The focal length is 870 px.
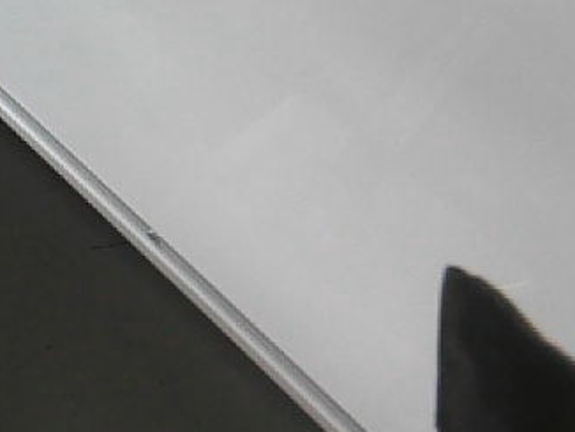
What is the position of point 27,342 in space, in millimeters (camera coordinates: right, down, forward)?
(-337, 165, 1122)

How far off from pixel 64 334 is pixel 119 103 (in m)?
0.733

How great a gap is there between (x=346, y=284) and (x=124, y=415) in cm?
74.1

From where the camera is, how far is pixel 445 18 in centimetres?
35.0

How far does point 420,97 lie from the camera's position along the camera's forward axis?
36.8 centimetres

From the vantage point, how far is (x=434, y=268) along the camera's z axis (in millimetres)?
394

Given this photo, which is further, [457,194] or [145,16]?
[145,16]

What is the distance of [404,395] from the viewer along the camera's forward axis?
1.395 feet

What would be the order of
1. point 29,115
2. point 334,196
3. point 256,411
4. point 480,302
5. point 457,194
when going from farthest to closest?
point 256,411 > point 29,115 > point 334,196 > point 457,194 > point 480,302

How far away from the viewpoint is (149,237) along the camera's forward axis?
0.479 m

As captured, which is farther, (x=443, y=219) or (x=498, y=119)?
(x=443, y=219)

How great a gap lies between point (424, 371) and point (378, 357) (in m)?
0.022

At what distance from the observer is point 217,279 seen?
46.4cm

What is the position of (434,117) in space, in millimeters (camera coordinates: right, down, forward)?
(61, -41, 368)

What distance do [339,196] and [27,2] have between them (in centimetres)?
21.2

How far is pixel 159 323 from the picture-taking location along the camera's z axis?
1.145 metres

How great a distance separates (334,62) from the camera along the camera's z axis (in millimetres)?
383

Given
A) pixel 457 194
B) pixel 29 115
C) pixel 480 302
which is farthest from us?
pixel 29 115

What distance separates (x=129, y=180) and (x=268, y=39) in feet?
0.416

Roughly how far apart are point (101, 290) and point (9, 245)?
0.476 ft

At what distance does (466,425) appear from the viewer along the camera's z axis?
0.110 m

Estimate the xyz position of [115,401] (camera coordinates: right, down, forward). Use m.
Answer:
(-0.215, 0.231, 1.099)
